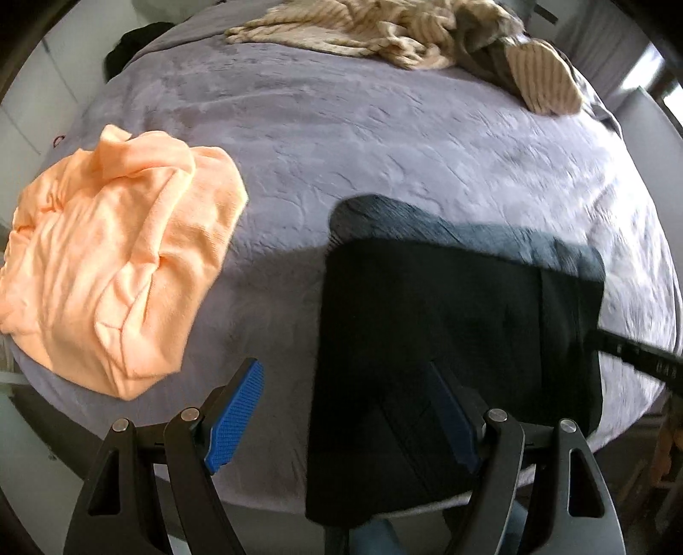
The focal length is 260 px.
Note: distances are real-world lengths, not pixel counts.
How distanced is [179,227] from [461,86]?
1.521 feet

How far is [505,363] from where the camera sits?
5.76 inches

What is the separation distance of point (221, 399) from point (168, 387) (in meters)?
0.140

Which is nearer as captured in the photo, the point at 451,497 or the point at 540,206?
the point at 451,497

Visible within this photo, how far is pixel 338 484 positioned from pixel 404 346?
86 mm

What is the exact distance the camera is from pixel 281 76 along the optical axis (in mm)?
280

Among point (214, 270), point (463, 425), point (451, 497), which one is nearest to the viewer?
point (463, 425)

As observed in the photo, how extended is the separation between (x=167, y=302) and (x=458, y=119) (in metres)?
0.396

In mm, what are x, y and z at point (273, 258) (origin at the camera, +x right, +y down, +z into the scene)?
(-57, -26, 208)

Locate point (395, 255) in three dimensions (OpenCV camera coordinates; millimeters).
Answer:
(30, -21, 152)

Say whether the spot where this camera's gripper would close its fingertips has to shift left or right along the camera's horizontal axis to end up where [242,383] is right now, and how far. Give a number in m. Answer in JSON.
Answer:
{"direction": "left", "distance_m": 0.039}

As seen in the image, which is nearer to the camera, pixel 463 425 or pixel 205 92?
pixel 463 425

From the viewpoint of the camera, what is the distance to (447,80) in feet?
1.035

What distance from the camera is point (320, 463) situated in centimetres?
12.1

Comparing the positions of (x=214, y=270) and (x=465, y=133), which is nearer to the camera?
(x=214, y=270)

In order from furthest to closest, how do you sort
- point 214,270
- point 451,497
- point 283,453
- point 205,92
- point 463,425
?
1. point 205,92
2. point 214,270
3. point 283,453
4. point 451,497
5. point 463,425

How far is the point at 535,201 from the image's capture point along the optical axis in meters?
0.253

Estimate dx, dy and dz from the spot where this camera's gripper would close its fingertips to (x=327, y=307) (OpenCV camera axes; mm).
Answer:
(-9, -26, 13)

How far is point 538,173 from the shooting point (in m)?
0.267

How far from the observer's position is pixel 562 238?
24.2cm

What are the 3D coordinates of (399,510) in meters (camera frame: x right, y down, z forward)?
(0.032, 0.127, 0.112)

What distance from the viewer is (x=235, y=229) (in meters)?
0.212

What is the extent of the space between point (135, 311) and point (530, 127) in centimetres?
58.3

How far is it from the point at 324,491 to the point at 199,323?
15.2cm

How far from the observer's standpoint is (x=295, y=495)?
15.7cm

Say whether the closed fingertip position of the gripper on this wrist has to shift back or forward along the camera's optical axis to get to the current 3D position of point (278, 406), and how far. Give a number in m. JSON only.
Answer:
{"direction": "forward", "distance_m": 0.046}

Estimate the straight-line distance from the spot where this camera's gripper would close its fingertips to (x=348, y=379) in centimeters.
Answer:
1.1
